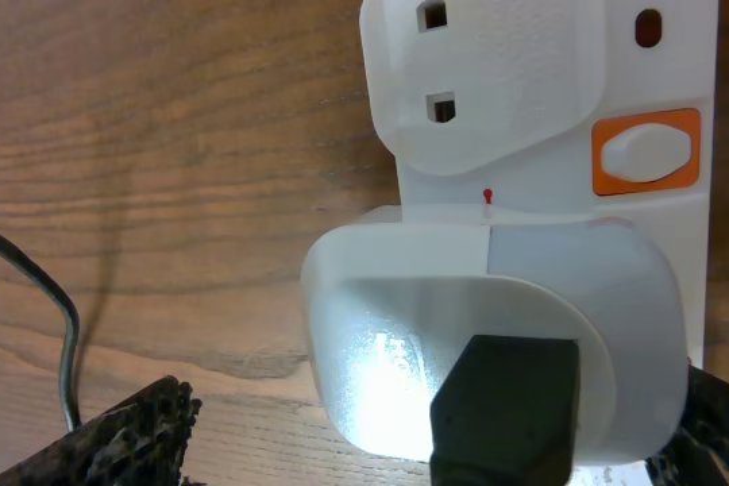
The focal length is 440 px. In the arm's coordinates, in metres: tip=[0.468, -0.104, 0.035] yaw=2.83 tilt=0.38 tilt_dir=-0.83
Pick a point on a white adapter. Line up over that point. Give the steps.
White adapter: at (488, 317)
Where the gripper would land: (389, 401)
Offset right in the picture ≈ 0.021 m
Offset up in the picture ≈ 0.029 m
Picture right, in the arm's axes = (cos(yaw), sin(yaw)) = (cos(2.83), sin(2.83)) = (-0.952, 0.307)
Picture up, in the arm's axes = (-sin(yaw), cos(yaw)) = (-0.307, -0.952)
Move = offset right × picture right + offset up × picture up = 0.021 × (-0.952, 0.307) + 0.029 × (-0.307, -0.952) = (-0.029, -0.021) m
Goal = tip + move = (0.468, -0.104) + (-0.029, -0.021) = (0.439, -0.125) m
Length of the move = √((-0.029)² + (-0.021)²) = 0.036 m
Already lined up (within 0.02 m)? 0.036 ≥ 0.02, so no
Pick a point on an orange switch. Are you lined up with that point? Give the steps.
Orange switch: at (647, 149)
Where the gripper would land: (389, 401)
Offset right in the picture ≈ 0.047 m
Offset up in the picture ≈ 0.054 m
Picture right, in the arm's axes = (cos(yaw), sin(yaw)) = (cos(2.83), sin(2.83)) = (-0.952, 0.307)
Picture up, in the arm's axes = (-sin(yaw), cos(yaw)) = (-0.307, -0.952)
Move = offset right × picture right + offset up × picture up = 0.047 × (-0.952, 0.307) + 0.054 × (-0.307, -0.952) = (-0.061, -0.037) m
Goal = tip + move = (0.468, -0.104) + (-0.061, -0.037) = (0.407, -0.141) m
Length of the move = √((-0.061)² + (-0.037)²) = 0.071 m
Lined up (within 0.02 m)? 0.071 ≥ 0.02, so no
